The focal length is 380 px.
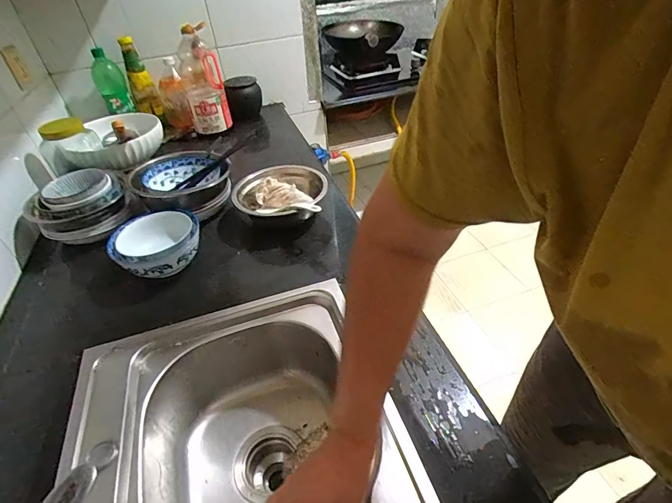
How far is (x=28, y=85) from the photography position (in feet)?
3.31

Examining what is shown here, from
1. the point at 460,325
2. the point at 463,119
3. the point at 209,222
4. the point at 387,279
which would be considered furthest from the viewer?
the point at 460,325

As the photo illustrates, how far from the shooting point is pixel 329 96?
5.978 ft

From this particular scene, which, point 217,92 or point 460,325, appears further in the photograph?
point 460,325

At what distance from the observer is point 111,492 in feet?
1.39

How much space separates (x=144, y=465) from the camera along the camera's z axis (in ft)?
1.61

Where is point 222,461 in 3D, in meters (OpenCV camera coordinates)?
(-0.174, 0.322, 0.583)

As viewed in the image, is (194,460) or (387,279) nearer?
(387,279)

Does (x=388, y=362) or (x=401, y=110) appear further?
(x=401, y=110)

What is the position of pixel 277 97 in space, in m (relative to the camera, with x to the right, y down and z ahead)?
(-0.211, -0.555, 1.367)

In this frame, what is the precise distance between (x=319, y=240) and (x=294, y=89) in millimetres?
845

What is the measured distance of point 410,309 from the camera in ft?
1.31

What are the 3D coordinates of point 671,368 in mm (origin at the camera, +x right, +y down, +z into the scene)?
(170, 59, 193)

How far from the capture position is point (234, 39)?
4.814 ft

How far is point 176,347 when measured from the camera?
579mm

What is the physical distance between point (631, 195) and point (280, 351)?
0.54 m

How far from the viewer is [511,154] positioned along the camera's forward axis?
209mm

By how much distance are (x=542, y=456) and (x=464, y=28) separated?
2.098 ft

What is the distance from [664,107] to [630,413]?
0.18 metres

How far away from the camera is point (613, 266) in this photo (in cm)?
20.5

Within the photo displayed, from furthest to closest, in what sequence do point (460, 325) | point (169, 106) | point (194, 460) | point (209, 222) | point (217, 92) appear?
point (460, 325) → point (169, 106) → point (217, 92) → point (209, 222) → point (194, 460)

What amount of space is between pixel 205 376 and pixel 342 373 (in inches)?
12.21

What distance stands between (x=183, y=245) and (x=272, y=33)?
139.1 centimetres
